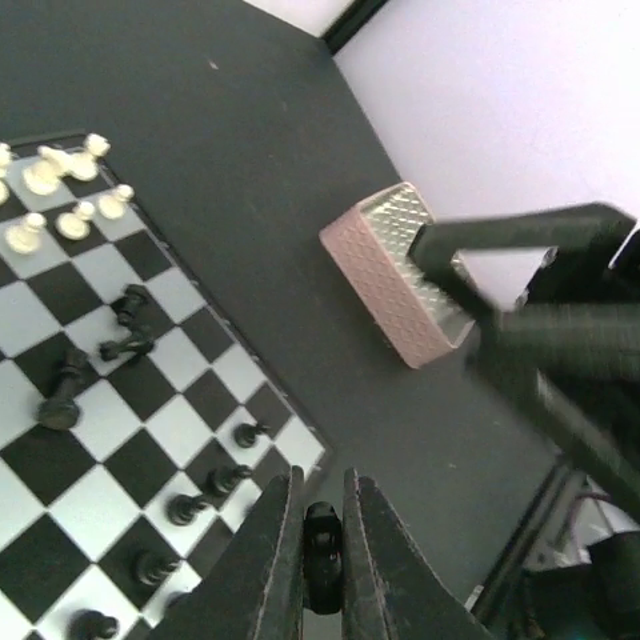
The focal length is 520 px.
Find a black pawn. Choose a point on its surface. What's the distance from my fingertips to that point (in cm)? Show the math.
Where the fingertips would meet: pixel (325, 504), depth ≈ 9.6 cm
Black pawn: pixel (182, 510), depth ≈ 26.1 cm
Ahead = object depth - fingertip depth = 26.1 - 9.6 = 16.5 cm
Right of the fingertips ≈ -7.1 cm
Down from the fingertips ≈ 6.0 cm
Total distance = √(ahead² + right² + down²) = √(16.5² + (-7.1)² + 6.0²) = 18.9 cm
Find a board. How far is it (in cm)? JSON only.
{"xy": [24, 520], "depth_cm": 21.6}
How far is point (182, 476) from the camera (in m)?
0.277
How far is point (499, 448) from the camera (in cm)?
59.1
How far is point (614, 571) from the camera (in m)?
0.404
